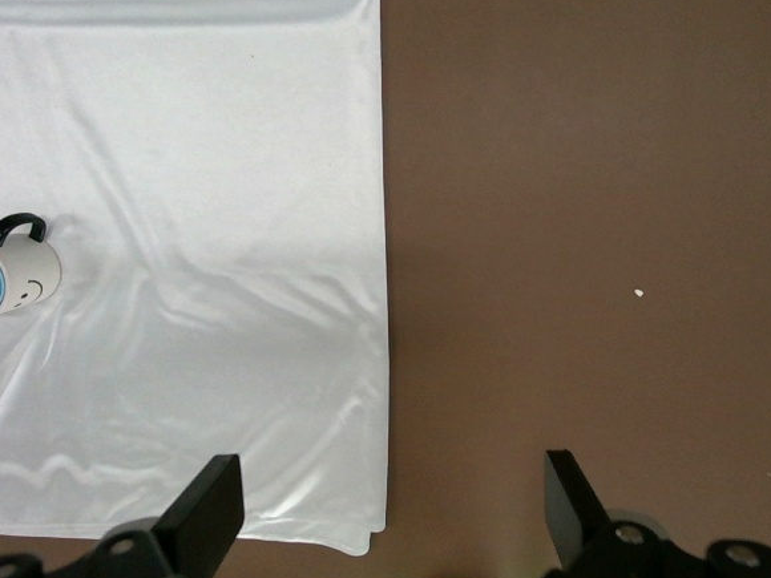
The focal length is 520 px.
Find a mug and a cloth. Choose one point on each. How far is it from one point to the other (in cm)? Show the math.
Mug: pixel (29, 269), depth ≈ 60.7 cm
Cloth: pixel (200, 215), depth ≈ 62.3 cm
Gap in the image plane ≈ 20.7 cm
Depth gap = 62.3 - 60.7 = 1.6 cm
Distance = √(gap in the image plane² + depth gap²) = √(20.7² + 1.6²) = 20.8 cm
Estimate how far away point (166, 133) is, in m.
0.606
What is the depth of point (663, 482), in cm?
66.3
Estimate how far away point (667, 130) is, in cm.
58.0
